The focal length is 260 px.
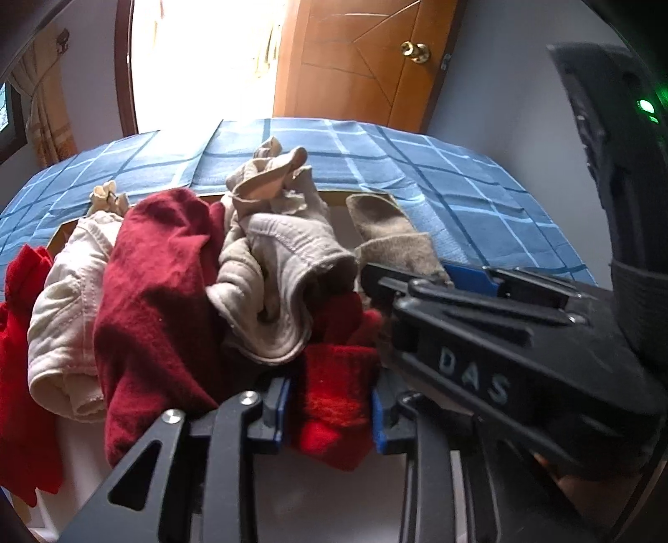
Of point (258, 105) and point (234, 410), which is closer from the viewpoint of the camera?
point (234, 410)

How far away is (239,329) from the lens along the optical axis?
8.3 cm

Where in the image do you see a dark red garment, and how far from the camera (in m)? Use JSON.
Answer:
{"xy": [155, 271], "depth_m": 0.080}

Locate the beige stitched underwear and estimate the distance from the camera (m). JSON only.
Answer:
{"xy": [276, 288], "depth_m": 0.093}

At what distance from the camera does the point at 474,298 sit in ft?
0.211

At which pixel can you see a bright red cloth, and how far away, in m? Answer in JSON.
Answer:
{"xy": [334, 400], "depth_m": 0.082}

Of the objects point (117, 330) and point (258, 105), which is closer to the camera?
point (117, 330)

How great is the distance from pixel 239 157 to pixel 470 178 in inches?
12.39

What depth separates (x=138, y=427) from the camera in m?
0.057

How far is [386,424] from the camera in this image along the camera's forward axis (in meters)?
0.068

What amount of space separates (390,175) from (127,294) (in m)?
0.254

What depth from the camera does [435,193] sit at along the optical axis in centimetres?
25.1

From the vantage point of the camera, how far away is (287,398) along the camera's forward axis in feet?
0.266

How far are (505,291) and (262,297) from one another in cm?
10.6

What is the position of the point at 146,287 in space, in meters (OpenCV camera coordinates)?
(-0.064, 0.001, 0.074)

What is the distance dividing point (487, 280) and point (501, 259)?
0.128 meters

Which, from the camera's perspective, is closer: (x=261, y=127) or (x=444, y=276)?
(x=444, y=276)

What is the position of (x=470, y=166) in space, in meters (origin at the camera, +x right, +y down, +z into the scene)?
(0.239, -0.198, 0.345)

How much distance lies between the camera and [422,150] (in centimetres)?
33.8

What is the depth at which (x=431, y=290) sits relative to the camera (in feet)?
0.242
